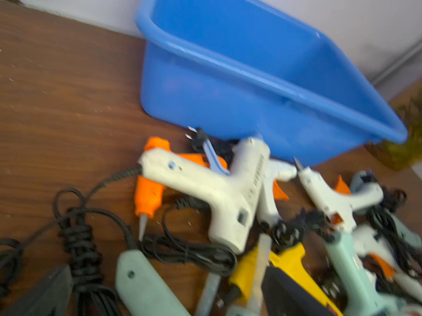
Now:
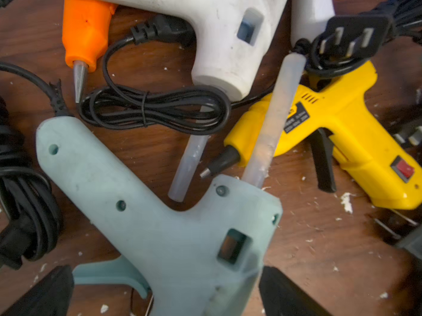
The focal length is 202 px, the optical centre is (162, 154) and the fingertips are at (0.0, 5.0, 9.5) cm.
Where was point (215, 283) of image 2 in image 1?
out of view
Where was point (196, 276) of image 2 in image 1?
out of view
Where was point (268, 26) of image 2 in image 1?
[251, 217]
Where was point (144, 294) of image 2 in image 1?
out of view
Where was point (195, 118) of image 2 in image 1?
[217, 264]
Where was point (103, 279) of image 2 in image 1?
out of view
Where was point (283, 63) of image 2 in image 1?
[260, 238]
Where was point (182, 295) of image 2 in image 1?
out of view
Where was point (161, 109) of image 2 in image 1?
[197, 255]
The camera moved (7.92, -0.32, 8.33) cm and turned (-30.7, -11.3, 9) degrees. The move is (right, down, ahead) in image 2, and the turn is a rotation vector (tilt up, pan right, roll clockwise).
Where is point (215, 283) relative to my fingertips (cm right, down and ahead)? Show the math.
In image 1: out of view, so can't triangulate
Depth by eye ≈ 9.2 cm
Right of the camera ≈ 2.4 cm
Down from the camera ≈ 5.5 cm
Offset = (right, down, depth) - fingertips = (2.4, 5.5, 9.2) - (0.0, 5.0, 9.5) = (2.4, 0.5, -0.3) cm
Between the fingers? maybe
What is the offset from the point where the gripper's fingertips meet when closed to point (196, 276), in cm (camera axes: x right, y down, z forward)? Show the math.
In image 1: out of view, so can't triangulate
Depth by eye ≈ 9.4 cm
Right of the camera ≈ 1.6 cm
Down from the camera ≈ 5.3 cm
Offset = (right, down, depth) - fingertips = (1.6, 5.3, 9.4) - (0.0, 5.0, 9.5) = (1.6, 0.3, -0.1) cm
Between the fingers? yes
